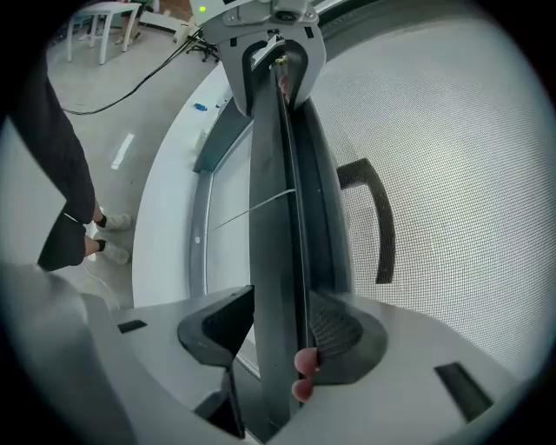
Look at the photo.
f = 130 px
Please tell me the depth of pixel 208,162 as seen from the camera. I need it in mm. ~661 mm
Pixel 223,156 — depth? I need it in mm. ~628 mm
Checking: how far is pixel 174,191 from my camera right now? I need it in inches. ~25.0 in
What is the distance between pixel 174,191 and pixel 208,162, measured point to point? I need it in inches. ~10.6 in
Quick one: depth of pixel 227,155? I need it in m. ~0.616 m
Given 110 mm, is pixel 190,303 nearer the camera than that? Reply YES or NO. YES
